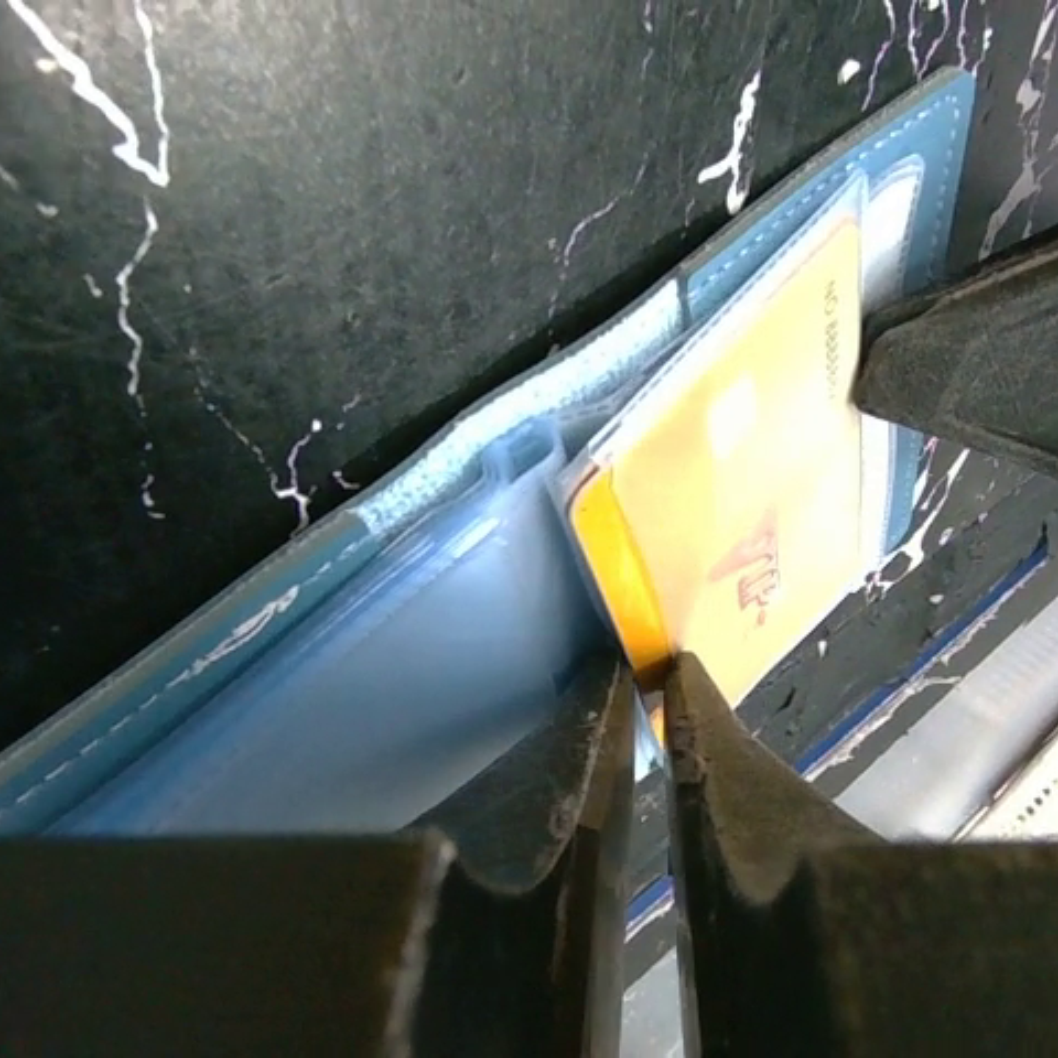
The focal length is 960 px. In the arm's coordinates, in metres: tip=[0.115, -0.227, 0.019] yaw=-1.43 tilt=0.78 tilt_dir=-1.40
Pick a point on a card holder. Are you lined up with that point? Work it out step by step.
Card holder: at (406, 686)
Spot straight below the gripper: (618, 629)
Gap right in the image ~ -0.036 m
Gap up in the image ~ 0.029 m (measured in the arm's xy plane; from this camera angle, the point appears below the landing spot)
Image right, in the arm's axes = (cos(yaw), sin(yaw)) = (cos(-1.43), sin(-1.43)) = (0.140, -0.990)
Image up, in the arm's axes = (-sin(yaw), cos(yaw)) = (0.990, 0.140)
Move = gap right * image right + gap up * image up = -0.036 * (0.140, -0.990) + 0.029 * (0.990, 0.140) = (0.024, 0.040) m
Goal = tip + move = (0.115, -0.227) + (0.024, 0.040) = (0.139, -0.187) m
Length of the move = sqrt(0.024**2 + 0.040**2) = 0.047 m
Lined up (within 0.02 m)? 0.047 >= 0.02, so no
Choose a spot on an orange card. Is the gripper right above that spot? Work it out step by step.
Orange card: at (735, 488)
Spot straight below the gripper: (618, 629)
Gap right in the image ~ 0.019 m
Gap up in the image ~ 0.025 m
Image right, in the arm's axes = (cos(yaw), sin(yaw)) = (cos(-1.43), sin(-1.43)) = (0.140, -0.990)
Image up, in the arm's axes = (-sin(yaw), cos(yaw)) = (0.990, 0.140)
Move = gap right * image right + gap up * image up = 0.019 * (0.140, -0.990) + 0.025 * (0.990, 0.140) = (0.027, -0.015) m
Goal = tip + move = (0.115, -0.227) + (0.027, -0.015) = (0.142, -0.242) m
Length of the move = sqrt(0.027**2 + (-0.015)**2) = 0.031 m
Lined up (within 0.02 m)? 0.031 >= 0.02, so no
